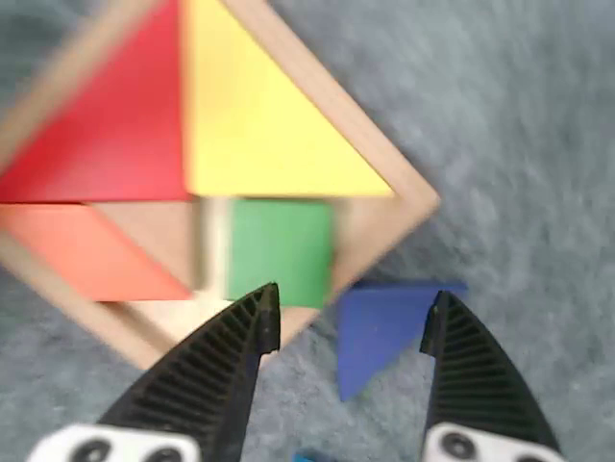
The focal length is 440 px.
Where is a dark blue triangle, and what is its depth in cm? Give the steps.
Position in the image: (380, 322)
Edges: (353, 287), (406, 346)
Size in the image = sqrt((406 - 353)**2 + (346 - 287)**2) = 79 px
True size ~ 3.3 cm
Depth = focal length * true size / size in the image = 440 * 3.3 / 79 = 18.4 cm
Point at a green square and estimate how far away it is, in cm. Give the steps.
Position in the image: (281, 250)
Edges: (229, 249), (331, 255)
Size in the image = sqrt((331 - 229)**2 + (255 - 249)**2) = 102 px
True size ~ 3.7 cm
Depth = focal length * true size / size in the image = 440 * 3.7 / 102 = 16.0 cm
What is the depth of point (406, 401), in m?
0.19
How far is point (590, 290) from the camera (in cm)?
18.1
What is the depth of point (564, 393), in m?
0.19
